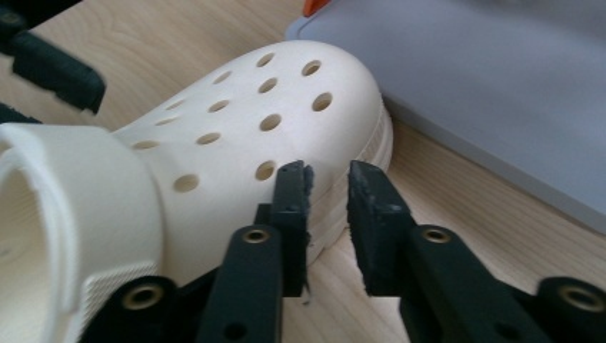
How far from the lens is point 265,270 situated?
2.38 inches

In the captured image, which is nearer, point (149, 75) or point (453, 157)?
point (453, 157)

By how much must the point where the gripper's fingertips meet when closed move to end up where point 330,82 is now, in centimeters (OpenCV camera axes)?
(0.3, -4.4, 1.2)

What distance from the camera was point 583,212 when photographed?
0.137m

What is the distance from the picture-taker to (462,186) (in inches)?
6.33

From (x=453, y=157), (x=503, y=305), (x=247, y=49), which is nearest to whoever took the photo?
(x=503, y=305)

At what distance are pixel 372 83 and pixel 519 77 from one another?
108mm

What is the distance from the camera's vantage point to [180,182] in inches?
3.80

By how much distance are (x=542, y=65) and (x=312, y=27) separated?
0.150 metres

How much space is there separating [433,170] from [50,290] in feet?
0.539

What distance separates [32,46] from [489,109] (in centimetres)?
22.8

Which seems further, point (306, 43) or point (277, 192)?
point (306, 43)

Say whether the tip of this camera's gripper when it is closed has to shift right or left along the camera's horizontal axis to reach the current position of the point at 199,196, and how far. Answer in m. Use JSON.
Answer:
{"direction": "left", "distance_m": 0.041}

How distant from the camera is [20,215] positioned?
120 millimetres

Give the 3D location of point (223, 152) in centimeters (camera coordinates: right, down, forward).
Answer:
(-2.7, -0.7, 10.8)

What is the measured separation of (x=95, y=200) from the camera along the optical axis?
7.3cm

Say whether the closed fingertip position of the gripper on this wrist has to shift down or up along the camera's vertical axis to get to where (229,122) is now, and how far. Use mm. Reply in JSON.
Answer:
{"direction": "up", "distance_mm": 27}

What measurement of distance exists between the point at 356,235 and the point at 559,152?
127 mm

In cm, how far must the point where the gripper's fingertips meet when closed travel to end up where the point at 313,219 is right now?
1.0

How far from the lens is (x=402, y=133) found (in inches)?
7.24

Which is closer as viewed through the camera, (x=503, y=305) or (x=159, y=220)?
(x=503, y=305)

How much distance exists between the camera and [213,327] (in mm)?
48

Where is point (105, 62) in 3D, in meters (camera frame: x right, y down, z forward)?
(-0.178, -0.100, 0.278)

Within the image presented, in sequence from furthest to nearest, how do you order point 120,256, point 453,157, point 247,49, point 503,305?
point 247,49
point 453,157
point 120,256
point 503,305

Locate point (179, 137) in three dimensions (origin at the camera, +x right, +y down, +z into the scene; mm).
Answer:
(-44, -13, 113)

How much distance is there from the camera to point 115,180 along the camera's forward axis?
0.079 metres

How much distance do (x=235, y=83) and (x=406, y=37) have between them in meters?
0.137
